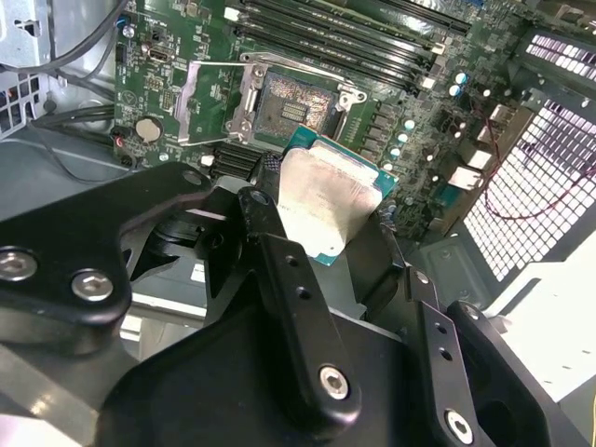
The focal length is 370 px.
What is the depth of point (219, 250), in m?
0.108
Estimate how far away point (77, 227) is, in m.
0.071
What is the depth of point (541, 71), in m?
0.243
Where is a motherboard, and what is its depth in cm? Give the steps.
Position in the image: (400, 79)
Endpoints: (116, 120), (507, 120)
Size in the image = 507 − 116 = 391 px
Actual size ≈ 31.6 cm
Distance = focal length × actual size ÷ size in the image = 370 × 31.6 ÷ 391 = 29.9 cm
